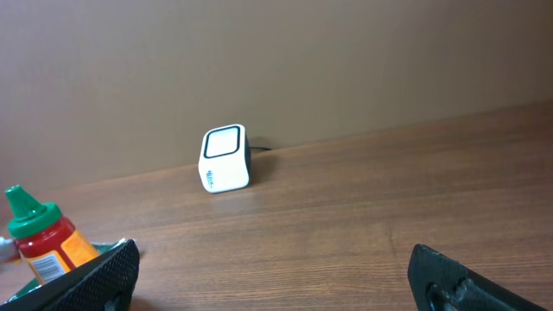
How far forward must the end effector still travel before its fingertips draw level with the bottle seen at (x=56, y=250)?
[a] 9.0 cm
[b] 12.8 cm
b
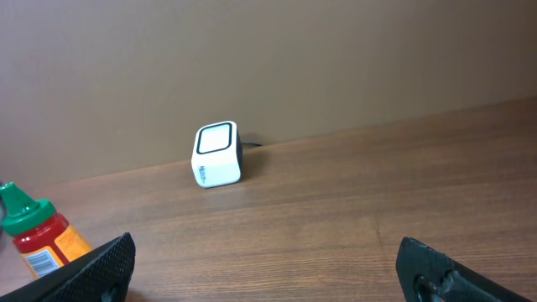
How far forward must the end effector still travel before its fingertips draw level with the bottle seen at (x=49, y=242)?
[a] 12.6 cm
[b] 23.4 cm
a
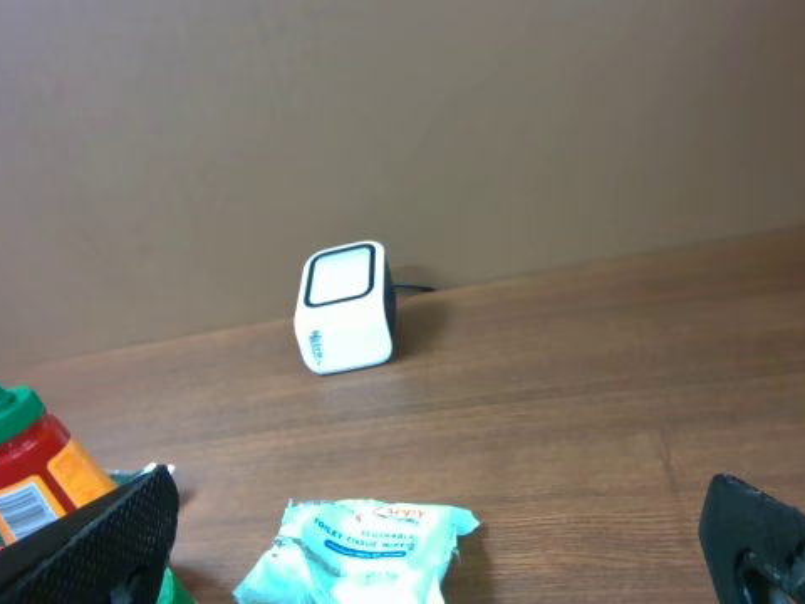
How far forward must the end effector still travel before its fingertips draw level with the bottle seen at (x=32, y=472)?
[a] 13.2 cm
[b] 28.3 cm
a
